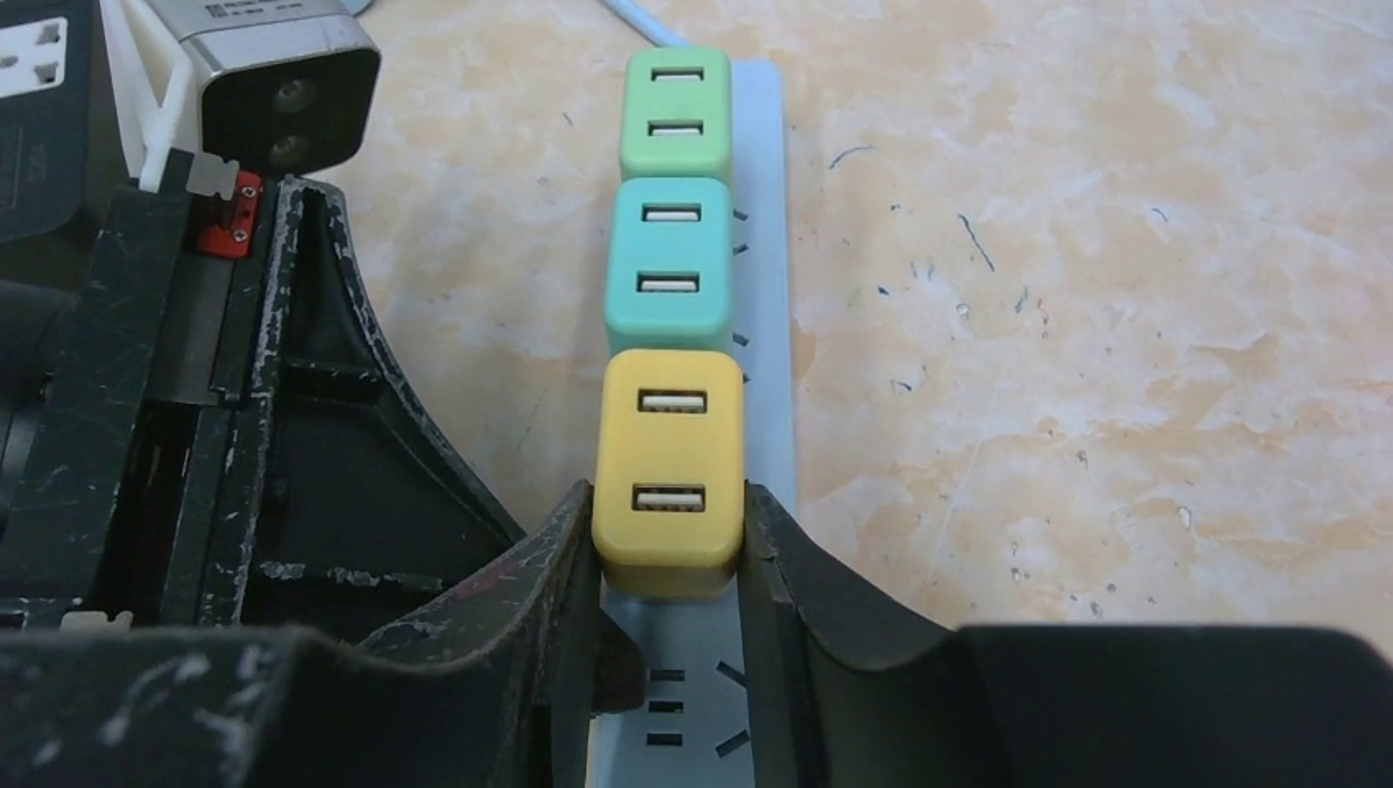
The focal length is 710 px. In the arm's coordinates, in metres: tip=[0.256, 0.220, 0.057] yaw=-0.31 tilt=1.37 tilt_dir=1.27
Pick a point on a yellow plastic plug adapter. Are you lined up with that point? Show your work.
Yellow plastic plug adapter: at (669, 468)
Where the gripper would land, going straight down: (678, 496)
Error right in the picture ≈ 0.000 m
Error up in the picture ≈ -0.004 m
Picture right, in the arm's axes = (cos(yaw), sin(yaw)) = (cos(-0.31), sin(-0.31)) = (0.952, -0.305)
Picture up, in the arm's axes = (-sin(yaw), cos(yaw)) = (0.305, 0.952)
Move = error right × picture right + error up × picture up = 0.000 × (0.952, -0.305) + (-0.004) × (0.305, 0.952) = (-0.001, -0.004) m
New position = tip + move = (0.256, 0.220) + (-0.001, -0.004) = (0.255, 0.216) m
Distance to move = √((-0.001)² + (-0.004)²) = 0.004 m
Lined up (within 0.02 m)? 0.004 < 0.02, so yes
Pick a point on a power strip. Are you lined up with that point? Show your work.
Power strip: at (674, 746)
Where the gripper would land, going straight down: (678, 496)
Error right in the picture ≈ -0.001 m
Error up in the picture ≈ -0.046 m
Picture right, in the arm's axes = (cos(yaw), sin(yaw)) = (cos(-0.31), sin(-0.31)) = (0.952, -0.305)
Picture up, in the arm's axes = (-sin(yaw), cos(yaw)) = (0.305, 0.952)
Move = error right × picture right + error up × picture up = -0.001 × (0.952, -0.305) + (-0.046) × (0.305, 0.952) = (-0.015, -0.043) m
New position = tip + move = (0.256, 0.220) + (-0.015, -0.043) = (0.241, 0.177) m
Distance to move = √((-0.015)² + (-0.043)²) = 0.046 m
Lined up (within 0.02 m)? 0.046 ≥ 0.02, so no
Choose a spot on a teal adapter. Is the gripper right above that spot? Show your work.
Teal adapter: at (669, 291)
Where the gripper would land, going straight down: (678, 496)
Error right in the picture ≈ 0.000 m
Error up in the picture ≈ 0.034 m
Picture right, in the arm's axes = (cos(yaw), sin(yaw)) = (cos(-0.31), sin(-0.31)) = (0.952, -0.305)
Picture up, in the arm's axes = (-sin(yaw), cos(yaw)) = (0.305, 0.952)
Move = error right × picture right + error up × picture up = 0.000 × (0.952, -0.305) + 0.034 × (0.305, 0.952) = (0.010, 0.032) m
New position = tip + move = (0.256, 0.220) + (0.010, 0.032) = (0.266, 0.252) m
Distance to move = √(0.010² + 0.032²) = 0.034 m
Lined up (within 0.02 m)? 0.034 ≥ 0.02, so no
